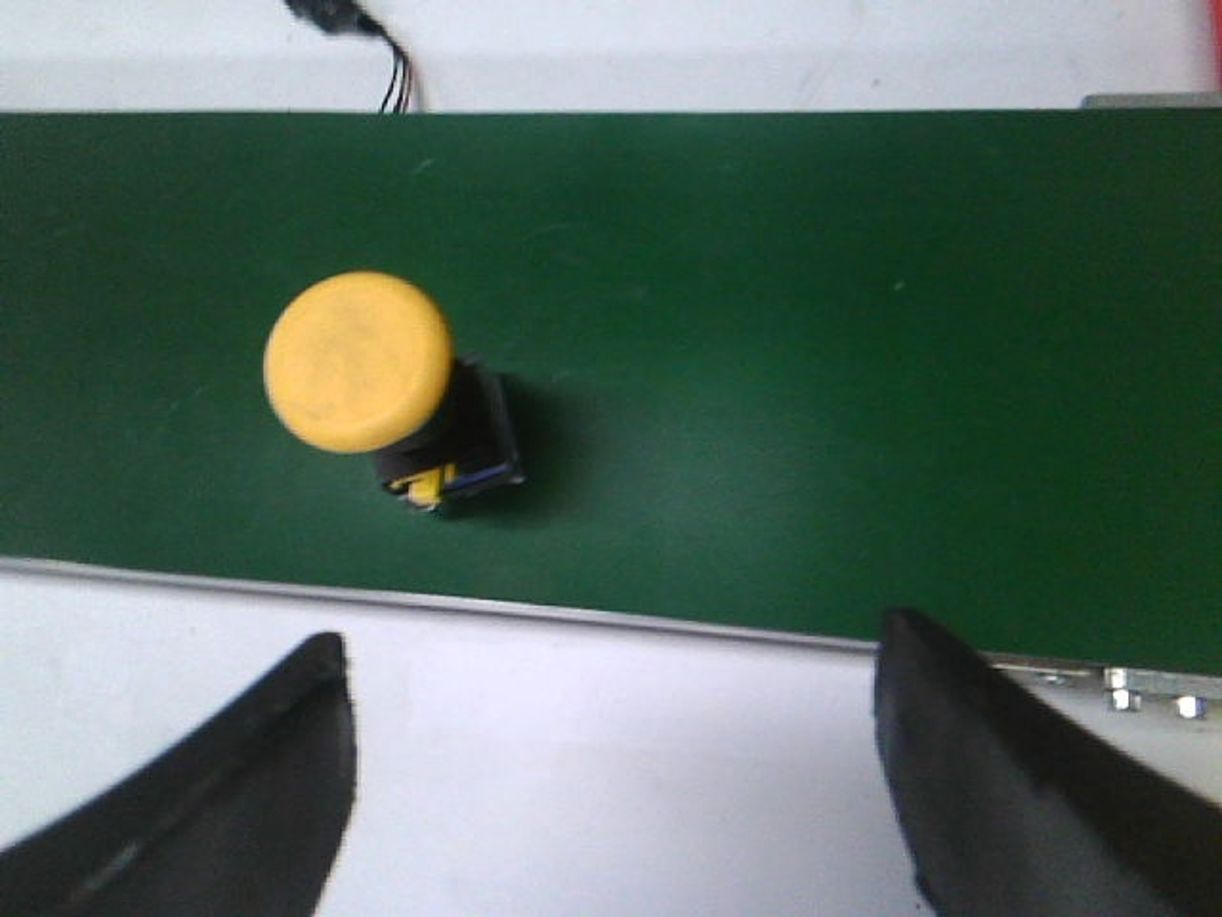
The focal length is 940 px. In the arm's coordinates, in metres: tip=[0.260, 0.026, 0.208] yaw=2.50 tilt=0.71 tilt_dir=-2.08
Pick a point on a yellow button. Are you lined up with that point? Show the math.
Yellow button: at (358, 358)
Where the gripper would land if lowered straight down: (702, 743)
Error right in the image: about -0.056 m
Error up in the image: about 0.068 m
Image right, in the arm's axes = (cos(yaw), sin(yaw)) = (cos(2.50), sin(2.50)) = (-0.801, 0.598)
Image up, in the arm's axes = (-sin(yaw), cos(yaw)) = (-0.598, -0.801)
Move = error right * image right + error up * image up = -0.056 * (-0.801, 0.598) + 0.068 * (-0.598, -0.801) = (0.004, -0.088) m
Target = tip + move = (0.260, 0.026) + (0.004, -0.088) = (0.264, -0.062) m
Distance to move = sqrt(0.004^2 + (-0.088)^2) = 0.088 m
Lined up (within 0.02 m)? 0.088 >= 0.02, so no
